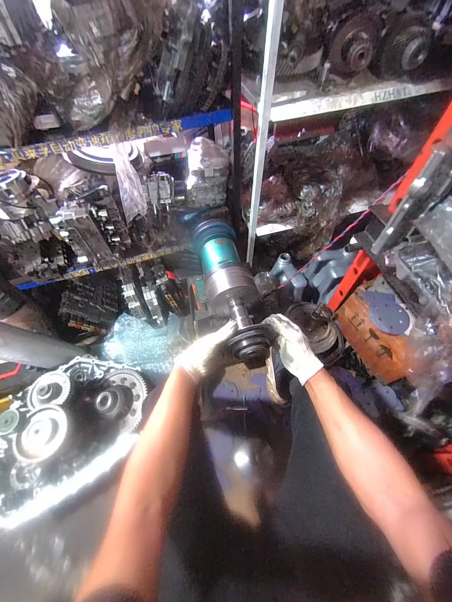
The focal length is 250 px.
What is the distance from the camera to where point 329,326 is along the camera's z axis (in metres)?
0.931

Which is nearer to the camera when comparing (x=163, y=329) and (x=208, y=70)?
(x=208, y=70)

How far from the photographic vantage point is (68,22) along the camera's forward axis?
45.0 centimetres

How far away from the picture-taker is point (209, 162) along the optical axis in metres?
0.774

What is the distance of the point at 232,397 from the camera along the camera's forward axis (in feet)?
3.288

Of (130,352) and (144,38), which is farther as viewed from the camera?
(130,352)

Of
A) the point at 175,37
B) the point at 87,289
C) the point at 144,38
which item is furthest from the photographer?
the point at 87,289

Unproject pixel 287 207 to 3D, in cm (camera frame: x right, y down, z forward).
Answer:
(21.1, -31.8, 85.5)

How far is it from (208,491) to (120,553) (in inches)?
8.60

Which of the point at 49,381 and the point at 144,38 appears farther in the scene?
the point at 49,381

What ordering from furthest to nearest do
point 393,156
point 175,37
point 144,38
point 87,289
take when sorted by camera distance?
point 87,289 → point 393,156 → point 144,38 → point 175,37

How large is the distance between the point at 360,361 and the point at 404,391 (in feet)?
0.528

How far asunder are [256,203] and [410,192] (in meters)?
0.457

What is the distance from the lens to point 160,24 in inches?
20.71

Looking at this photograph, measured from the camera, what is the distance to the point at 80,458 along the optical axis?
0.819 m

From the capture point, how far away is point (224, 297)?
1.933ft

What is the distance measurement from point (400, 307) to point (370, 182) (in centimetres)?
48.3

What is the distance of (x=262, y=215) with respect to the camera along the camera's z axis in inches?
34.66

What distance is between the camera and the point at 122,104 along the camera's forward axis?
54.8 cm

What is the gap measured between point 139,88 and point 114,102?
0.254 ft

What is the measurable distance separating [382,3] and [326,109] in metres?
0.262

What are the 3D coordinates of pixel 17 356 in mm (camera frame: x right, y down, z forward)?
(-699, 184, 836)

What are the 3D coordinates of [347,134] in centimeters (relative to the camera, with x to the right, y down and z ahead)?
(46.0, -63.0, 94.4)
